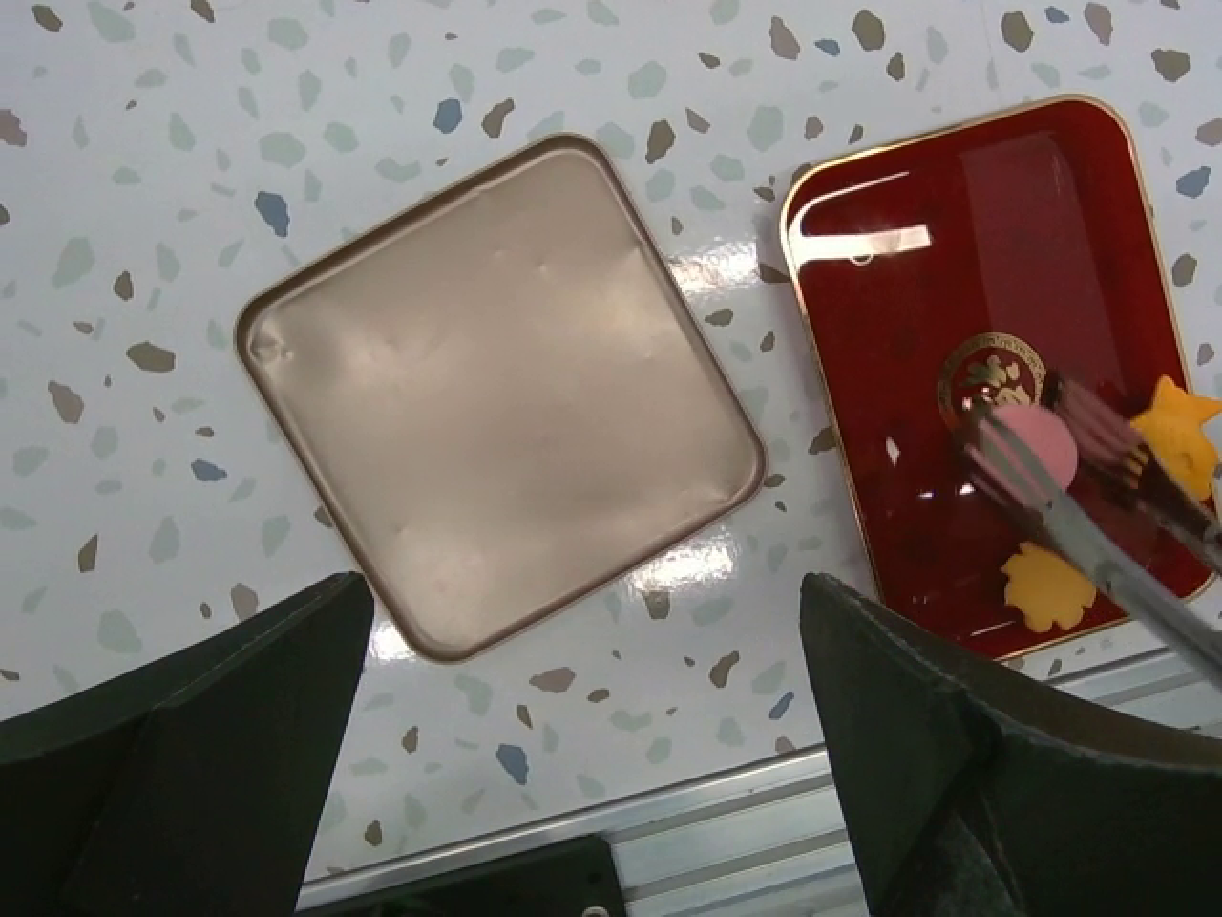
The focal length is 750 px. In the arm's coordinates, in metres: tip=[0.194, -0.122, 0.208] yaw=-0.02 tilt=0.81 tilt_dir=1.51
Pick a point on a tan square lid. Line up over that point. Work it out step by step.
Tan square lid: at (499, 392)
Where the gripper would land: (583, 504)
Error right in the picture ≈ -0.038 m
Error up in the picture ≈ 0.051 m
Picture right, in the arm's axes = (cos(yaw), sin(yaw)) = (cos(-0.02), sin(-0.02)) = (1.000, -0.020)
Picture up, in the arm's axes = (-sin(yaw), cos(yaw)) = (0.020, 1.000)
Move = error right · picture right + error up · picture up = -0.038 · (1.000, -0.020) + 0.051 · (0.020, 1.000) = (-0.037, 0.052) m
New position = tip + move = (0.194, -0.122) + (-0.037, 0.052) = (0.157, -0.070) m
Distance to move = √((-0.037)² + 0.052²) = 0.064 m
Lined up before the move (within 0.02 m)? 0.064 ≥ 0.02, so no
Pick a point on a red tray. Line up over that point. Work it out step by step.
Red tray: at (961, 256)
Where the gripper would land: (583, 504)
Error right in the picture ≈ 0.176 m
Error up in the picture ≈ 0.116 m
Picture right, in the arm's axes = (cos(yaw), sin(yaw)) = (cos(-0.02), sin(-0.02)) = (1.000, -0.020)
Picture up, in the arm's axes = (-sin(yaw), cos(yaw)) = (0.020, 1.000)
Move = error right · picture right + error up · picture up = 0.176 · (1.000, -0.020) + 0.116 · (0.020, 1.000) = (0.178, 0.112) m
New position = tip + move = (0.194, -0.122) + (0.178, 0.112) = (0.372, -0.010) m
Distance to move = √(0.178² + 0.112²) = 0.210 m
Lined up before the move (within 0.02 m)? 0.210 ≥ 0.02, so no
